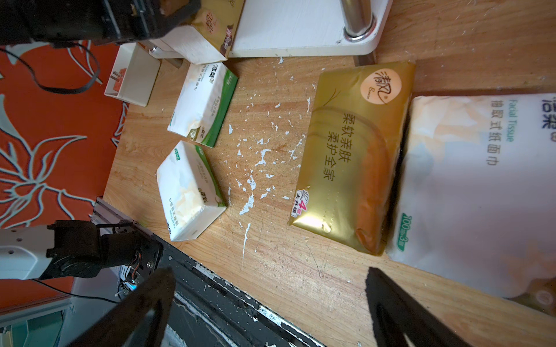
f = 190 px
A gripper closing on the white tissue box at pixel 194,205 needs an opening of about 9.8 centimetres.
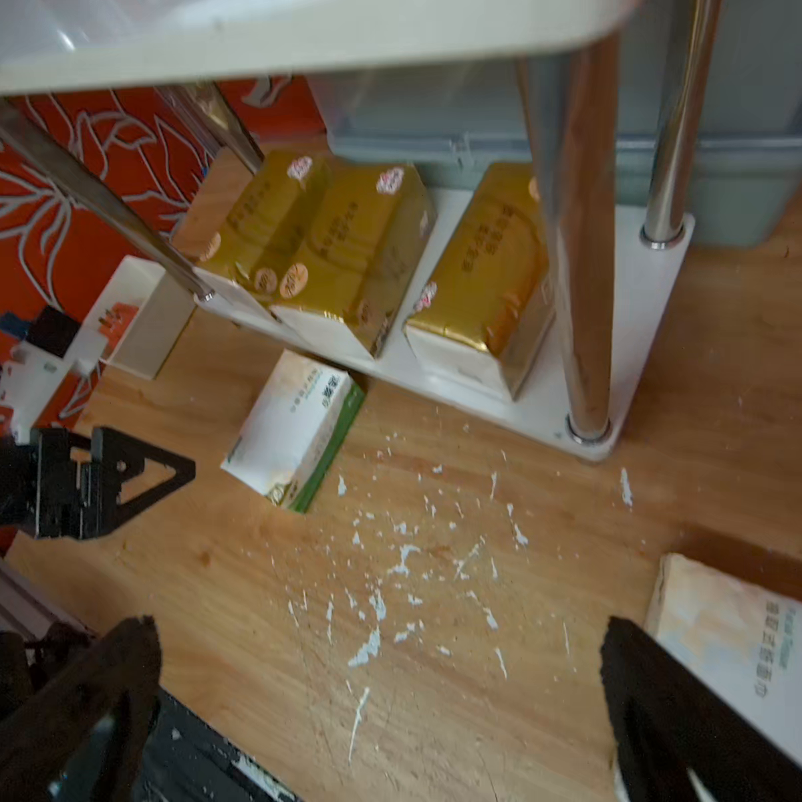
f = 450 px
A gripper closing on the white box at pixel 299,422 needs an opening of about 9.7 centimetres.
